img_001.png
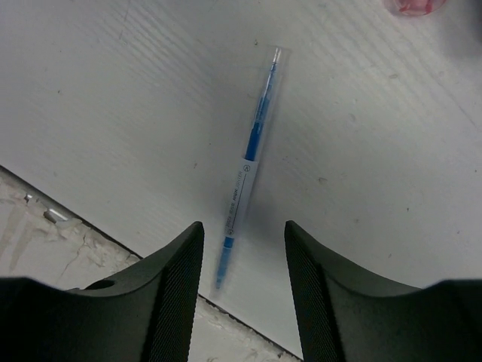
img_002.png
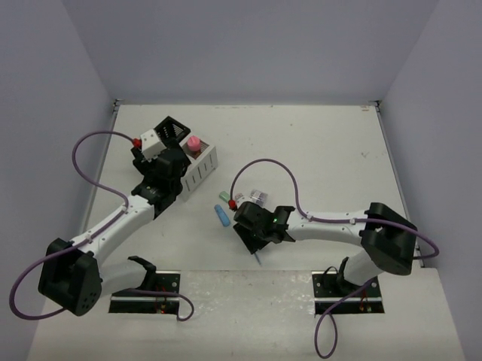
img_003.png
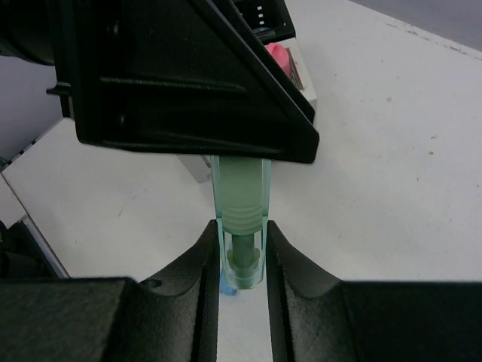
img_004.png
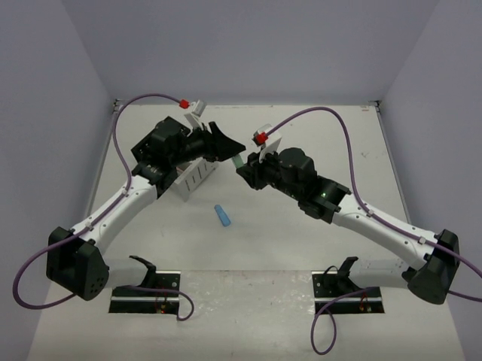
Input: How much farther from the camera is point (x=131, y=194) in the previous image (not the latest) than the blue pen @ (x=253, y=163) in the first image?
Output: 32.7 centimetres
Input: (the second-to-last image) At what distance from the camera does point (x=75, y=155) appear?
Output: around 54.0 centimetres
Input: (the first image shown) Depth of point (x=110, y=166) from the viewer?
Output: around 16.4 centimetres
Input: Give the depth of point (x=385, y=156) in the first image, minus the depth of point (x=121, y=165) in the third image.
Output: -36.1 centimetres
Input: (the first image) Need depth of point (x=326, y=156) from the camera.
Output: around 15.1 centimetres
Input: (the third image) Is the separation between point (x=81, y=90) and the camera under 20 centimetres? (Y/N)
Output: Y
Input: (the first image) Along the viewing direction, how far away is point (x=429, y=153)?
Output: around 14.5 centimetres
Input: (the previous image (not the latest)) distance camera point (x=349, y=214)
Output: around 40.6 centimetres
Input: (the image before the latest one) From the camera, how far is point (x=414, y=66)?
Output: around 48.4 centimetres
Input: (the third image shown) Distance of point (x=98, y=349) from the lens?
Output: around 3.0 centimetres
